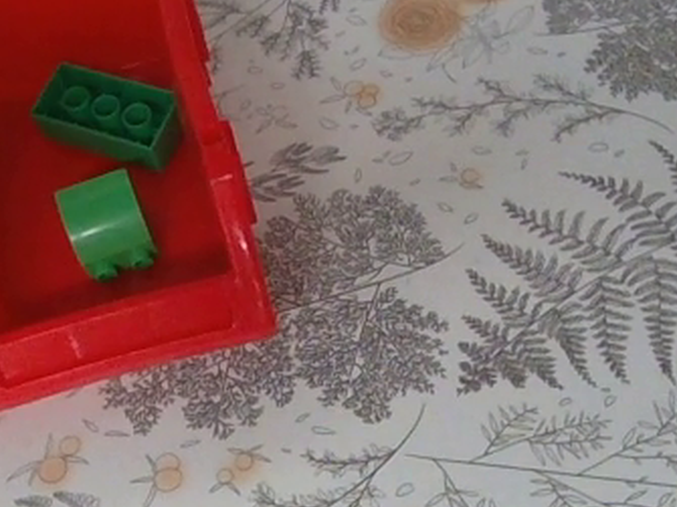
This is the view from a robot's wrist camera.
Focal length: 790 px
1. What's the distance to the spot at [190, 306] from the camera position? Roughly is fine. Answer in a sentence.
I'd say 290 mm.
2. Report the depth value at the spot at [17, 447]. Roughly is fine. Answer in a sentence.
I'd estimate 311 mm.
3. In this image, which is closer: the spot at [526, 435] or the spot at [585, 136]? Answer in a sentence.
The spot at [526, 435] is nearer.
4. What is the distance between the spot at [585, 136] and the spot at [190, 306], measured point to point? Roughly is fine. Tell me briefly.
Around 195 mm, point to point.
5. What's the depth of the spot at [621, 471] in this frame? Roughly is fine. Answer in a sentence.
It's roughly 295 mm from the lens.
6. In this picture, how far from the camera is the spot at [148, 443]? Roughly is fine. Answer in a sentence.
It's 309 mm away.
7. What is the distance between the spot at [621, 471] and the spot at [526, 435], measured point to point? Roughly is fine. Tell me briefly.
About 37 mm apart.
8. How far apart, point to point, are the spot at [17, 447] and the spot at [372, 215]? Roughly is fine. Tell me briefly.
Close to 179 mm.
